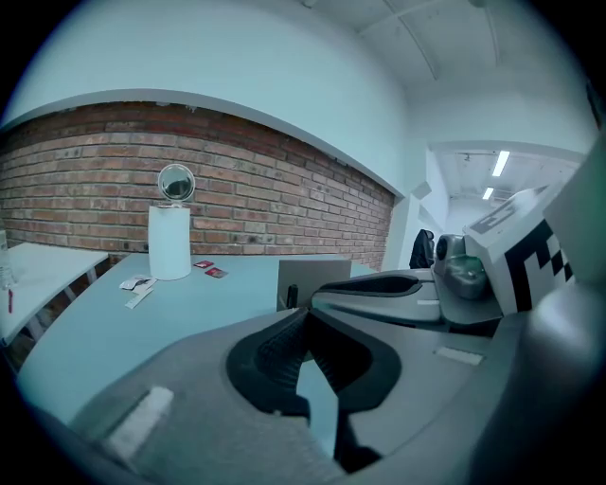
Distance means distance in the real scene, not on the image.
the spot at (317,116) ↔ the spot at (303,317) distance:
86.5 cm
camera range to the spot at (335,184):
91.4 cm
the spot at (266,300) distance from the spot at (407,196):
167.8 cm
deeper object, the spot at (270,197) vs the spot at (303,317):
the spot at (270,197)
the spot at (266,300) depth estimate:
35.5 cm
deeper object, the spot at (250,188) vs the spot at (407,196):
the spot at (407,196)
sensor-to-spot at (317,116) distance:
60.1 cm
